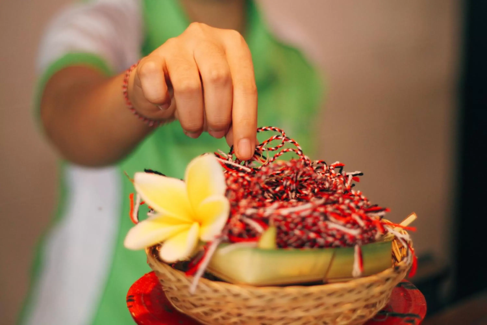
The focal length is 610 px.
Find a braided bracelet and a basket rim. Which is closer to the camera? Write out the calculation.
Braided bracelet: pixel (130, 104), depth ≈ 47.4 cm
Basket rim: pixel (289, 289), depth ≈ 31.2 cm
Comparison: 31.2 < 47.4
Closer: basket rim
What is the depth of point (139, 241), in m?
0.34
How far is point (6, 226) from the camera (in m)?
0.55
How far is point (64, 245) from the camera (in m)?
0.58
